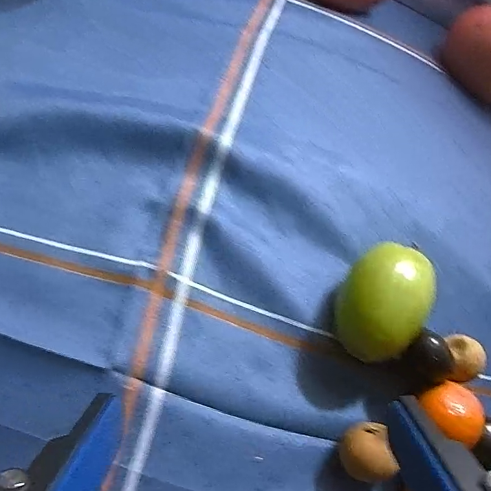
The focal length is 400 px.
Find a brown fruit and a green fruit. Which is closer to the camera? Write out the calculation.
Brown fruit: at (488, 51), depth ≈ 21.2 cm
Green fruit: at (387, 296), depth ≈ 14.5 cm
Depths: 14.5 < 21.2
Closer: green fruit
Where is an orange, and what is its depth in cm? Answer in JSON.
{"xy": [455, 410], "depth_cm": 14.5}
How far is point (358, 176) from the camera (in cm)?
19.3
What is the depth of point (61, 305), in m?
0.144
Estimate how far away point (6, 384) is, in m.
0.130
